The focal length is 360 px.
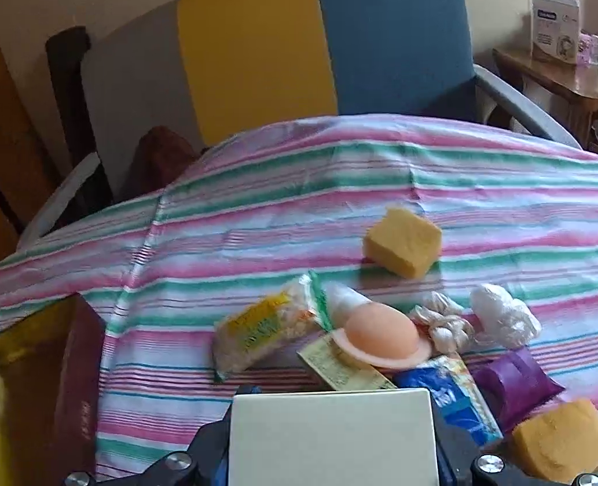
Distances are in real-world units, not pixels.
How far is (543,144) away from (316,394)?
21.14 inches

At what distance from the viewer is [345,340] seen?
245mm

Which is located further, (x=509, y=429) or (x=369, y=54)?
(x=369, y=54)

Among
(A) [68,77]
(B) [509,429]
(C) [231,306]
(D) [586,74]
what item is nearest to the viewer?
(B) [509,429]

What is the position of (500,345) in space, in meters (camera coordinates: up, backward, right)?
(-0.072, -0.226, 0.149)

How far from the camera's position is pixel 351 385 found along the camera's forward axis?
221 mm

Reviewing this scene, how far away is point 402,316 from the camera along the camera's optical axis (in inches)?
9.92

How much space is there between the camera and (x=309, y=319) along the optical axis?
261 mm

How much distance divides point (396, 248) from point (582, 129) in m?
0.75

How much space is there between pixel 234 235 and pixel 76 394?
250 mm

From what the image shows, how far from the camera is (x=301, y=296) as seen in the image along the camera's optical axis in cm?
27.6

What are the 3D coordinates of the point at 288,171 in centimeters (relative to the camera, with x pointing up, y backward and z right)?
(9.2, -45.3, -1.5)

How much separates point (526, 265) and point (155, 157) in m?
0.91

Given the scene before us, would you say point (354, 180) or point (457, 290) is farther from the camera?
point (354, 180)

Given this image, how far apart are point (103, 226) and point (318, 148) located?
0.36 metres

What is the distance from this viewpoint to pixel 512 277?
0.29 meters

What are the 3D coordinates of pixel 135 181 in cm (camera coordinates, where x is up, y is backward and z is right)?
(20.3, -100.8, -50.1)

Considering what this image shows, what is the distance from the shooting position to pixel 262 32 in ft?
2.66

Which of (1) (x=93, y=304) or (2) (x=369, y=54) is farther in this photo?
(2) (x=369, y=54)

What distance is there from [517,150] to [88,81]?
3.803 ft

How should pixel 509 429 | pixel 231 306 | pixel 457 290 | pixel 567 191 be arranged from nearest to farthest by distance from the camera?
1. pixel 509 429
2. pixel 457 290
3. pixel 231 306
4. pixel 567 191

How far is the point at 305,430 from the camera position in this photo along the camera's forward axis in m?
0.08

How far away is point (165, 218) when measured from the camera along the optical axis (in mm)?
483
